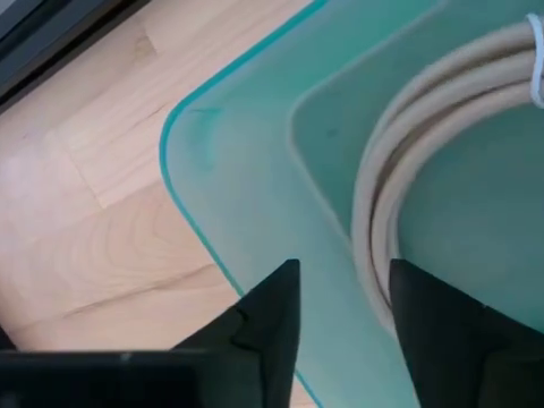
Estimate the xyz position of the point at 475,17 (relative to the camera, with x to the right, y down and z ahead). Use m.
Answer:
(0.062, -0.057, 0.106)

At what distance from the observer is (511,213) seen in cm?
11.5

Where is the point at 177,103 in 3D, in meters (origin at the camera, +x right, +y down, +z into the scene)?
(-0.040, -0.043, 0.163)

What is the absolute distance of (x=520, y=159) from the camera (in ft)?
0.352

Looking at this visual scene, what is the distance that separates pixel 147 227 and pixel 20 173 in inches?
3.36

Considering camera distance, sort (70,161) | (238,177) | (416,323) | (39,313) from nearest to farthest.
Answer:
(416,323)
(238,177)
(70,161)
(39,313)

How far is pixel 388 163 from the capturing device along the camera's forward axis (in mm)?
110

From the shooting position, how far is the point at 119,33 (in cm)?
16.1

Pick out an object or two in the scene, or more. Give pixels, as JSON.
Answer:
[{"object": "beige cable coil", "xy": [442, 149]}]

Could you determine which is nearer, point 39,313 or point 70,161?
point 70,161

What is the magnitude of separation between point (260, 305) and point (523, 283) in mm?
105

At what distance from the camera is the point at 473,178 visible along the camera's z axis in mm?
115

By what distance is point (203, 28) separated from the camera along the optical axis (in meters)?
0.146

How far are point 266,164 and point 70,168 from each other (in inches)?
4.83

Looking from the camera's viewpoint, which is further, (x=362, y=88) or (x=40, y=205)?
(x=40, y=205)

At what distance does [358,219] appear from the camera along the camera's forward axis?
0.120 meters

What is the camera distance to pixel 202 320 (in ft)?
0.700

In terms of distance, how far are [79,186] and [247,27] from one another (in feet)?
0.425
